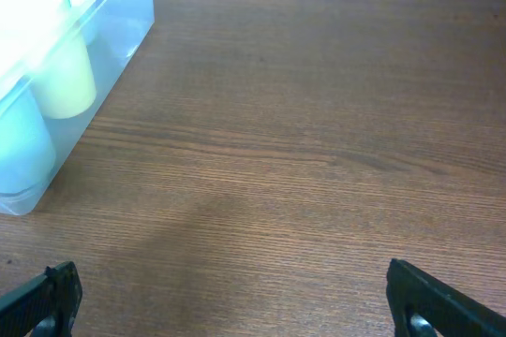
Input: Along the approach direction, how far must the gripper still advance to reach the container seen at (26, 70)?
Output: roughly 0.121 m
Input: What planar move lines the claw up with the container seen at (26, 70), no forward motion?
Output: 0.124 m to the left / 0.048 m up
